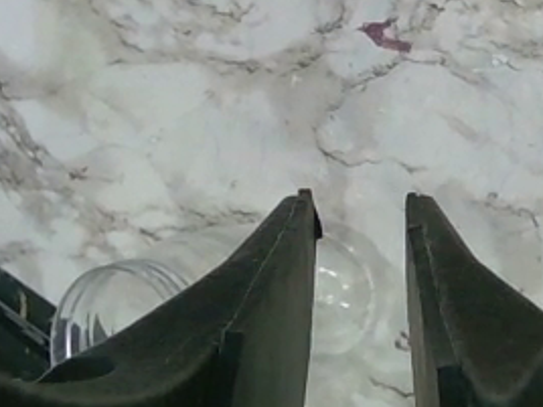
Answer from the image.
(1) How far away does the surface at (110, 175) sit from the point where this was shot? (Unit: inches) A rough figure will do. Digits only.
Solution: 18
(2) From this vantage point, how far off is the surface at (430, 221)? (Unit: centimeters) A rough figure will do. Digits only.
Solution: 13
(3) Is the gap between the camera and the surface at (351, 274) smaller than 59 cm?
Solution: yes
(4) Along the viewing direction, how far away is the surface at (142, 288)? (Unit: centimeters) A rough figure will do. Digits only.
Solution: 28
